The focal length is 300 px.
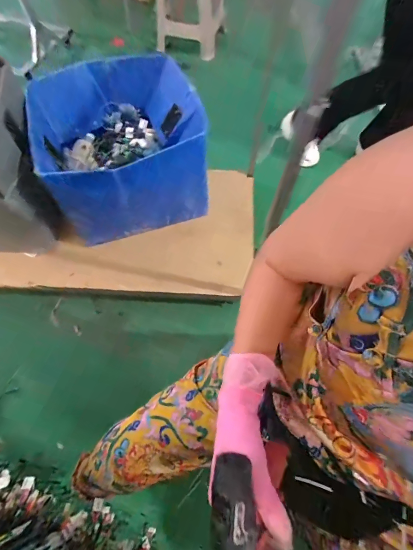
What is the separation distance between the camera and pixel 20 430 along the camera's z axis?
927 millimetres

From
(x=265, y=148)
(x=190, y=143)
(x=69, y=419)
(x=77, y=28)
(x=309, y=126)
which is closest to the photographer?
(x=190, y=143)

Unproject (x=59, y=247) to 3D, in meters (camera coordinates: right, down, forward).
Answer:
(-0.539, -0.101, 1.083)

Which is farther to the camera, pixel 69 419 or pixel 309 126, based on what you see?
pixel 309 126

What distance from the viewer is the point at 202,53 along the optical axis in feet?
5.936

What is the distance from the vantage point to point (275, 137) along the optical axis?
1.584 m

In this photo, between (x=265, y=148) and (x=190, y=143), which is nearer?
(x=190, y=143)

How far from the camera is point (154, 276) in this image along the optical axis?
1.087 m

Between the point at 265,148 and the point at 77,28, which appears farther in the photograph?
the point at 77,28

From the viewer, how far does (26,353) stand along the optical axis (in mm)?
1090

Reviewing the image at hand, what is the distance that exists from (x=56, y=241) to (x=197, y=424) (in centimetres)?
89.1

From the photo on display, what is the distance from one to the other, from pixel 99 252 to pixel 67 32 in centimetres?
148.2

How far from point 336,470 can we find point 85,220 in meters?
0.972

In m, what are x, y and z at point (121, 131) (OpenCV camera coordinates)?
(-0.320, -0.541, 1.109)

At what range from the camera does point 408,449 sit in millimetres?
225

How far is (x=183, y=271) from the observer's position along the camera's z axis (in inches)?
42.82

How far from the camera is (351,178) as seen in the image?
21.6 cm

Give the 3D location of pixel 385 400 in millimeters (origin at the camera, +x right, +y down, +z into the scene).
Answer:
(133, 93, 219)

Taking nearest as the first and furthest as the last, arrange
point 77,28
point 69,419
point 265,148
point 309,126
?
point 69,419
point 309,126
point 265,148
point 77,28

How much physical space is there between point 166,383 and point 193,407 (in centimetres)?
63.6

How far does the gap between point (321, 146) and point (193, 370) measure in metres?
1.267

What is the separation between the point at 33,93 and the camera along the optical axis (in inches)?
38.22

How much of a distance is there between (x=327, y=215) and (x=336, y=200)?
0.015m
